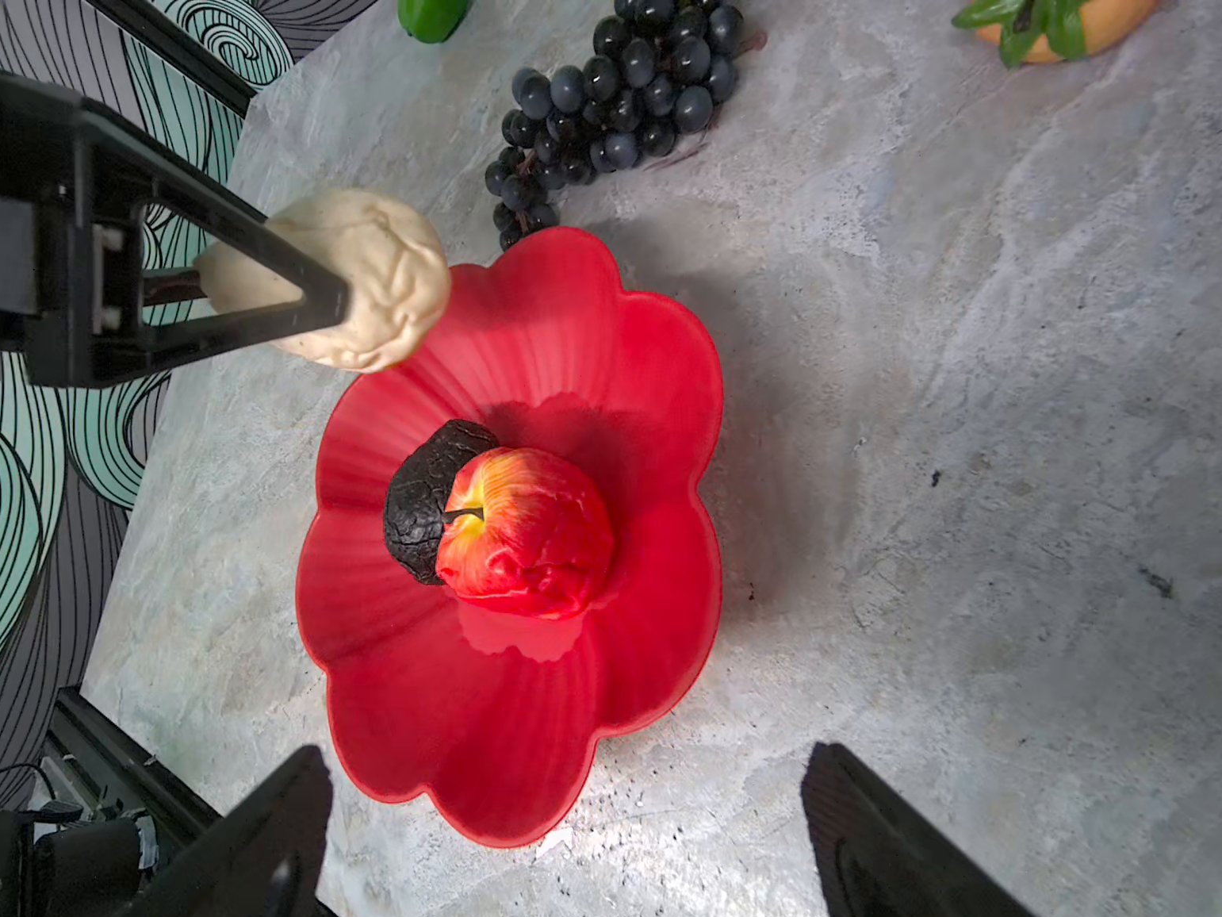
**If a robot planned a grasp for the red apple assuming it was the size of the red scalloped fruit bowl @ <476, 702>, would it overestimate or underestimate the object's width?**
Overestimate.

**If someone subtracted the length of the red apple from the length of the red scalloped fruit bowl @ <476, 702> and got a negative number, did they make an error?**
Yes.

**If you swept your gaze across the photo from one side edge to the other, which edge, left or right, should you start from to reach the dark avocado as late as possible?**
Right.

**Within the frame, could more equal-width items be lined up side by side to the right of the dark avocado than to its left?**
Yes.

